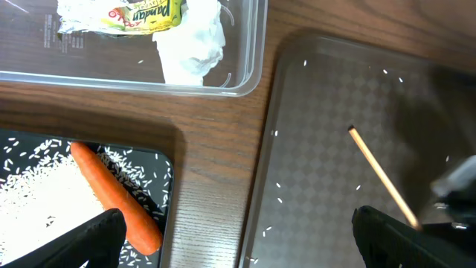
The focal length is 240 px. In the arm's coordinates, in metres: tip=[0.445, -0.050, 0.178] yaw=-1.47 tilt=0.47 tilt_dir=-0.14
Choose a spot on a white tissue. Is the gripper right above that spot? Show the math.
White tissue: pixel (190, 44)
Going straight down, the gripper lands at: (219, 163)
Offset right in the image: about -0.032 m
Offset up in the image: about 0.126 m
Image right, in the arm's axes = (cos(yaw), sin(yaw)) = (cos(-1.47), sin(-1.47)) = (0.101, -0.995)
Image up, in the arm's axes = (-sin(yaw), cos(yaw)) = (0.995, 0.101)
Move = offset right * image right + offset up * image up = -0.032 * (0.101, -0.995) + 0.126 * (0.995, 0.101) = (0.122, 0.045) m
Goal = tip + move = (0.445, -0.050) + (0.122, 0.045) = (0.567, -0.005) m
Distance to move = sqrt(0.122^2 + 0.045^2) = 0.130 m
Lined up (within 0.02 m)? 0.130 >= 0.02, so no
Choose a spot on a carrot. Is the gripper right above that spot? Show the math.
Carrot: pixel (143, 234)
Going straight down, the gripper lands at: (219, 163)
Offset right in the image: about -0.078 m
Offset up in the image: about -0.069 m
Image right, in the arm's axes = (cos(yaw), sin(yaw)) = (cos(-1.47), sin(-1.47)) = (0.101, -0.995)
Image up, in the arm's axes = (-sin(yaw), cos(yaw)) = (0.995, 0.101)
Move = offset right * image right + offset up * image up = -0.078 * (0.101, -0.995) + (-0.069) * (0.995, 0.101) = (-0.077, 0.071) m
Goal = tip + move = (0.445, -0.050) + (-0.077, 0.071) = (0.368, 0.021) m
Distance to move = sqrt((-0.077)^2 + 0.071^2) = 0.105 m
Lined up (within 0.02 m)? 0.105 >= 0.02, so no
